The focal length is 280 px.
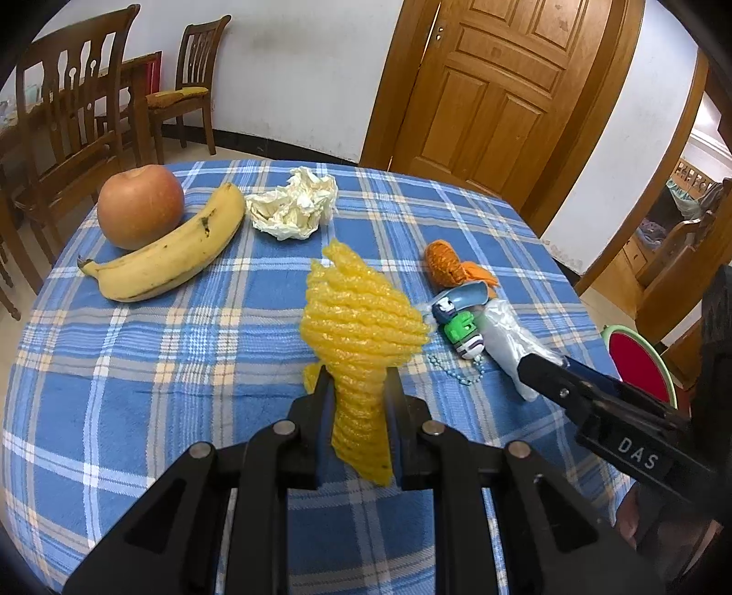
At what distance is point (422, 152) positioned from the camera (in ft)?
4.450

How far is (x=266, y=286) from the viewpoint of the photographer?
0.179m

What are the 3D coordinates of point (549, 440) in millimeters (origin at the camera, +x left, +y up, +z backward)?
(-129, -95, -146)

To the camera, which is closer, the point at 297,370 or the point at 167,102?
the point at 297,370

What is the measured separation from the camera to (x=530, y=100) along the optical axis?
902mm

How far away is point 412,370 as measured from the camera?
0.163 meters

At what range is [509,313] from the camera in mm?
167

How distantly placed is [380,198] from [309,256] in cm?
12.4

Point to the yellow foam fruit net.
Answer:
(362, 330)

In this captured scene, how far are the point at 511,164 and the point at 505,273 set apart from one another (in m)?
1.307

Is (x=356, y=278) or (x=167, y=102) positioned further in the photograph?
(x=167, y=102)

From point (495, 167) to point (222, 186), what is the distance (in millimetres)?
1452

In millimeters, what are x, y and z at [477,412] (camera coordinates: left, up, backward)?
(-70, -67, -153)

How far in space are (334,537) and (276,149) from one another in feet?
5.581

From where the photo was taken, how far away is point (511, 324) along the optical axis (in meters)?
0.163

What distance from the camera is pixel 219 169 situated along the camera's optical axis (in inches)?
10.30

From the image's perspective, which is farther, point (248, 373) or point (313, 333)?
point (248, 373)

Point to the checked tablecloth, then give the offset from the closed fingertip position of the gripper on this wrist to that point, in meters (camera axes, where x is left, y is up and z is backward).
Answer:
[137, 375], offset (0.127, -0.007, 0.013)

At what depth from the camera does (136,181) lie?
13.6cm
